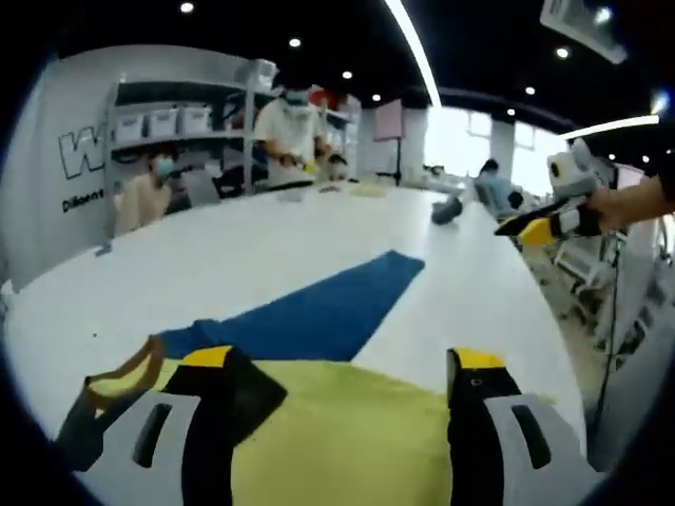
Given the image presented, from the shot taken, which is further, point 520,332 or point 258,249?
point 258,249

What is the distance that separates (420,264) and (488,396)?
0.535ft

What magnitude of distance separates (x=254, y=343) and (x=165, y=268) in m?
0.205

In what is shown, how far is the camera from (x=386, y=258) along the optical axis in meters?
0.226

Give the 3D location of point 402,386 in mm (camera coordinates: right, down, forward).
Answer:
(34, 76, 109)

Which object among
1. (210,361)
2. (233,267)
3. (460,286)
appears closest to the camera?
(210,361)

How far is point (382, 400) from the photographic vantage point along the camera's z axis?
10.3 centimetres

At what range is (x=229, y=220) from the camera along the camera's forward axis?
34.9 cm

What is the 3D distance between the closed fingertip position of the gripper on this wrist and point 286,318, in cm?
5.4

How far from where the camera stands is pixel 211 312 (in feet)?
0.558

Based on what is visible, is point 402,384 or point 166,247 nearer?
point 402,384

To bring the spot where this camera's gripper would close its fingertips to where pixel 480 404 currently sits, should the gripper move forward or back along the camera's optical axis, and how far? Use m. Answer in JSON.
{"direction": "back", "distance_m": 0.067}

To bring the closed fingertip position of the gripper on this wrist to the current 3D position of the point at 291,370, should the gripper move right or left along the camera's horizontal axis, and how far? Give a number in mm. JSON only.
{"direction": "left", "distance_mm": 28}

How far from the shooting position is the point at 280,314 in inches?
6.47

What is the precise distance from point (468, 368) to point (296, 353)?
103 millimetres

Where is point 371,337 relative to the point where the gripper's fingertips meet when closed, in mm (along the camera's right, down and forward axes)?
(23, 7, 20)

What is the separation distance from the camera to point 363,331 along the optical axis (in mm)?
149

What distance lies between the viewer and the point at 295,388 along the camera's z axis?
0.358 ft

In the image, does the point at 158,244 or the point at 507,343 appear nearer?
the point at 507,343

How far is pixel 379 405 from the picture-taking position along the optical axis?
0.100m

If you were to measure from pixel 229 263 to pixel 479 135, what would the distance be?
3.567 metres

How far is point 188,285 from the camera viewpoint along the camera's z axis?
203mm

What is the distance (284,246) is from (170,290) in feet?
0.489

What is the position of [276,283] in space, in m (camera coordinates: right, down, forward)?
(-0.061, 0.028, 0.203)

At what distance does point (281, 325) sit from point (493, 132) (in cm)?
366.5

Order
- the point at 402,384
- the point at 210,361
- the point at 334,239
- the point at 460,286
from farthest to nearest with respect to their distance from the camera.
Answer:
the point at 334,239
the point at 460,286
the point at 402,384
the point at 210,361

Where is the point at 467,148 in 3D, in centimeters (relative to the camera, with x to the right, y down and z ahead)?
(184.7, -154.9, 266.8)
